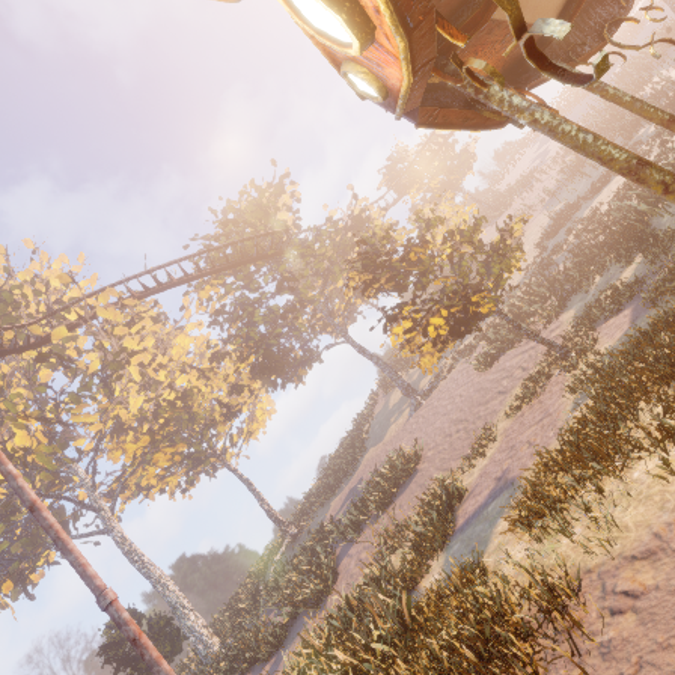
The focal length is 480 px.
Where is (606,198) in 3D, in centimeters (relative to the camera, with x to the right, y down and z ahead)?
(1377, -733, 2658)

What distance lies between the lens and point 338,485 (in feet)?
118

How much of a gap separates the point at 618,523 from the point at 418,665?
343cm

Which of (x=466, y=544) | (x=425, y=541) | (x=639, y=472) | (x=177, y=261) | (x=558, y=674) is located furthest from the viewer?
(x=177, y=261)

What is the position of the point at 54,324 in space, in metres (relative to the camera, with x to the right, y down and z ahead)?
(-21.94, -1.02, 35.01)

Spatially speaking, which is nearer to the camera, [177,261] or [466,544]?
[466,544]

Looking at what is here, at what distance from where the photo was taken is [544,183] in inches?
1642

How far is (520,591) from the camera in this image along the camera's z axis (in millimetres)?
6760

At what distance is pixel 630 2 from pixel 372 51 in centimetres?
402

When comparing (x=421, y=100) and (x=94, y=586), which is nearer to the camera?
(x=421, y=100)

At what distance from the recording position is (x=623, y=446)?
8050mm

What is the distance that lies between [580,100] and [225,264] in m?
44.1

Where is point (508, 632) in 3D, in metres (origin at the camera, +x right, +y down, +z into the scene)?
(2.09, 3.68, 6.49)

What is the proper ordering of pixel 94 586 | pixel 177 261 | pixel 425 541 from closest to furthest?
pixel 94 586, pixel 425 541, pixel 177 261

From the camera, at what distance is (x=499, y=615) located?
6.86 meters

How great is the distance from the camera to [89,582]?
5175 mm

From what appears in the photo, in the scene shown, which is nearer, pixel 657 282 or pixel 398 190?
pixel 657 282

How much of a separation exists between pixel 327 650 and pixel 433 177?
140 feet

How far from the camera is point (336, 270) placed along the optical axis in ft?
110

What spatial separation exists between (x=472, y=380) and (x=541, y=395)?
8409 millimetres

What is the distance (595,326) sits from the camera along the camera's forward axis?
15.9 meters

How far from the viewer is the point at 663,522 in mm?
6226

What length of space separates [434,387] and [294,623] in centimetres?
1591
